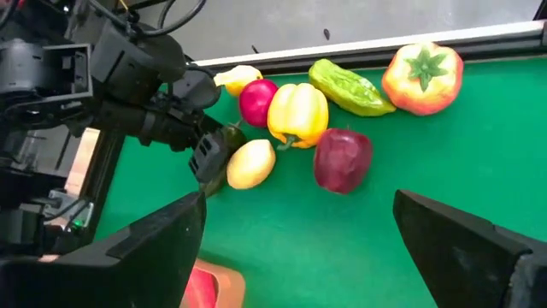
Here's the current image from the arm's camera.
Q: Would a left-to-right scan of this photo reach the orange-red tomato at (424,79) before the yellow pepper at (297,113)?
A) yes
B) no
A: B) no
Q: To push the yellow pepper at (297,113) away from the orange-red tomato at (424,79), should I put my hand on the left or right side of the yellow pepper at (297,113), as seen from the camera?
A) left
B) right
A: B) right
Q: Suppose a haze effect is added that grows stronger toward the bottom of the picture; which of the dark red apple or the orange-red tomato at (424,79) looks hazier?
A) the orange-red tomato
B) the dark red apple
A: B) the dark red apple
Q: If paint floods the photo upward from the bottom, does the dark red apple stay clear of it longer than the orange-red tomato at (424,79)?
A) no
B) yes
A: A) no
